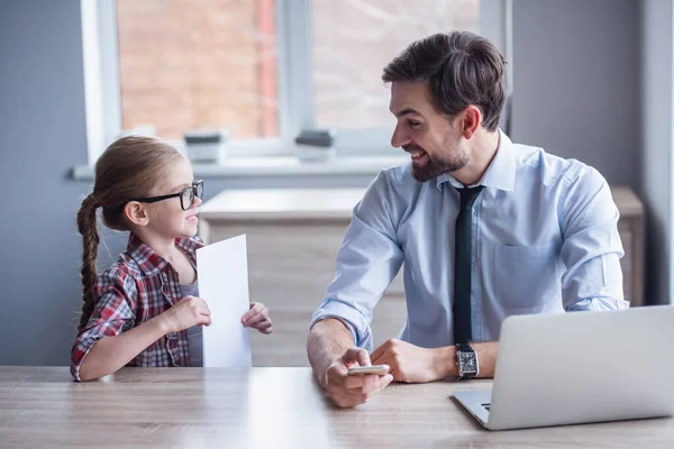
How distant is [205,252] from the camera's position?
173 centimetres

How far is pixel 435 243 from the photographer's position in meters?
1.98

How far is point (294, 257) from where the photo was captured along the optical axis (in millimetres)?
3002

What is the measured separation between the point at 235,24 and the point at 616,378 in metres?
2.77

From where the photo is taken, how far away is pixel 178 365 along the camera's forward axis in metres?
1.99

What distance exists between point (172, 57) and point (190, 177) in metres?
1.99

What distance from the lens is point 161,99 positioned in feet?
12.8

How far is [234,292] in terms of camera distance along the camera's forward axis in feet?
6.21

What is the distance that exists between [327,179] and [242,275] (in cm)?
174

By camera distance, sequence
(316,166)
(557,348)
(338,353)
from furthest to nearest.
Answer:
(316,166) > (338,353) > (557,348)

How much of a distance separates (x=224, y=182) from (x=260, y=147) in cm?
29

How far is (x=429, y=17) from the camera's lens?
3.71 meters

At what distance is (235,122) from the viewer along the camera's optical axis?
3906 mm

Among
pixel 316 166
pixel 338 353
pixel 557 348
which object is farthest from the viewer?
pixel 316 166

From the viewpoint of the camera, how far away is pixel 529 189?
1947 mm

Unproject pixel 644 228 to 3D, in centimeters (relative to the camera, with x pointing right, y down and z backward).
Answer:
(95, 1, -296)

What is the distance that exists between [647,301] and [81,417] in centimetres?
207

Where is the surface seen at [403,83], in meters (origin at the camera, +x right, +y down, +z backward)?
(0.13, -0.28, -1.92)

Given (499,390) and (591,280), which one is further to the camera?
(591,280)

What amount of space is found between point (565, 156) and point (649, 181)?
1.25ft

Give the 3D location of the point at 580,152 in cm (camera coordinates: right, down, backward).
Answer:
(85, -25, -334)

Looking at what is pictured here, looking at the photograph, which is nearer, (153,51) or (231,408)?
(231,408)

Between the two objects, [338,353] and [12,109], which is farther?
[12,109]
